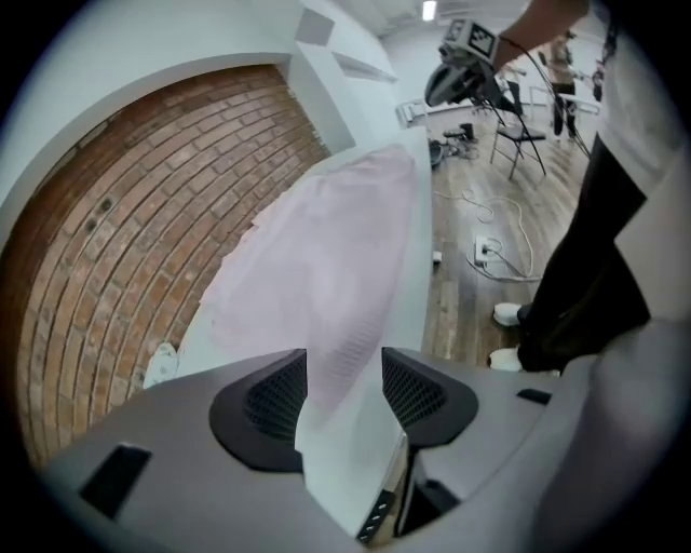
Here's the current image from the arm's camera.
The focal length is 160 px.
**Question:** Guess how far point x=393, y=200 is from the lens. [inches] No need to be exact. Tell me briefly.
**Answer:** Along the camera's viewing axis, point x=393, y=200 is 9 in out.

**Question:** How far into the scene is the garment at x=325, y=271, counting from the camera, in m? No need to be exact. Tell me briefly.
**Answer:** The garment at x=325, y=271 sits 0.19 m from the camera.

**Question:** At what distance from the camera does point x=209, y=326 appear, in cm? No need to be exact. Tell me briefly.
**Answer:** Point x=209, y=326 lies at roughly 29 cm from the camera.

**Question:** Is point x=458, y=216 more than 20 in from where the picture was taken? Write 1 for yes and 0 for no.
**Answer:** 1

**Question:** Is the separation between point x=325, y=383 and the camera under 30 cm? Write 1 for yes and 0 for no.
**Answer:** 1

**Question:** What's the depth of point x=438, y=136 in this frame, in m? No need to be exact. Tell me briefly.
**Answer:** Point x=438, y=136 sits 2.20 m from the camera.

